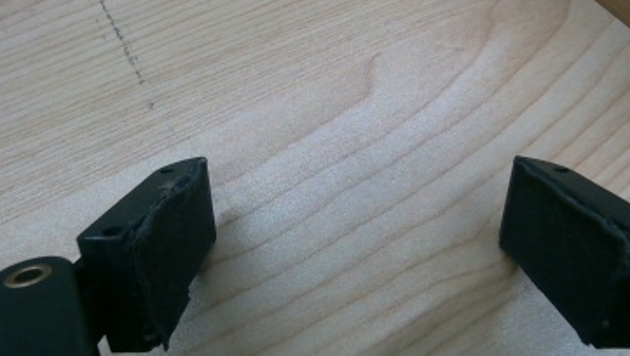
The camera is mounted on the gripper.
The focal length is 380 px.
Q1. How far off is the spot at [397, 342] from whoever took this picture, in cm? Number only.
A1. 8.8

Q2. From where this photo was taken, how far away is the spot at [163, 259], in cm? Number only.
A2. 6.7

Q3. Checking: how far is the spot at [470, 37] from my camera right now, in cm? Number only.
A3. 13.1

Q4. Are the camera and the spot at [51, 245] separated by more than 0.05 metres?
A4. Yes.

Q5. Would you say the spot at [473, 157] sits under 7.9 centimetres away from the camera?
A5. No.

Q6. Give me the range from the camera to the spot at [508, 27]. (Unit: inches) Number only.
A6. 5.2

